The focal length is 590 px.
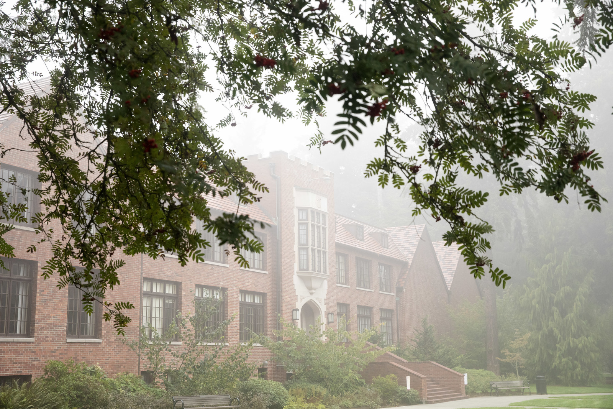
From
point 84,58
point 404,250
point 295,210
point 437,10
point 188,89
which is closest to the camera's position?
point 437,10

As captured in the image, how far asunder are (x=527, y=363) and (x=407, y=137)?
19.3 m

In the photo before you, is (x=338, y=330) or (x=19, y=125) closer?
(x=19, y=125)

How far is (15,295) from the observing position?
14.7 metres

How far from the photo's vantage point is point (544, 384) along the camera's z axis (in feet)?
82.2

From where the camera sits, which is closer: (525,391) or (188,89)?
(188,89)

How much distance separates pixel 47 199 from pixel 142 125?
202cm

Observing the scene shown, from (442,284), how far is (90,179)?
2366cm

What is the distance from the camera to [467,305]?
3416 centimetres

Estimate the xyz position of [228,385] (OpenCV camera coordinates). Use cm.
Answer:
(-222, 516, 1675)

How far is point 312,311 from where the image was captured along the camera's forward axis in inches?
1030

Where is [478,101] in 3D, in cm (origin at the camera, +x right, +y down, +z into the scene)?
(77, -46, 263)

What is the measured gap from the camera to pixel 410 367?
24578 mm

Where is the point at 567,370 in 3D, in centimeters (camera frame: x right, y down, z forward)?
(1298, 822, 2909)

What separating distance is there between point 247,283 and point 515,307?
1743 centimetres

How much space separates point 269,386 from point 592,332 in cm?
2011

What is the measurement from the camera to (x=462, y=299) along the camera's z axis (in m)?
35.6

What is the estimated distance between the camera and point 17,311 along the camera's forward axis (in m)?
14.7

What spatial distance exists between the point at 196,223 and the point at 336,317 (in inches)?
344

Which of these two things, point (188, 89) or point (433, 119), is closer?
point (433, 119)

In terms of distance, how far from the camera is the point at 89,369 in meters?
15.1

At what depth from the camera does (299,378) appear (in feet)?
65.2

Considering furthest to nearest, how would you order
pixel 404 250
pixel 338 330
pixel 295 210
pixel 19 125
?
pixel 404 250 → pixel 295 210 → pixel 338 330 → pixel 19 125
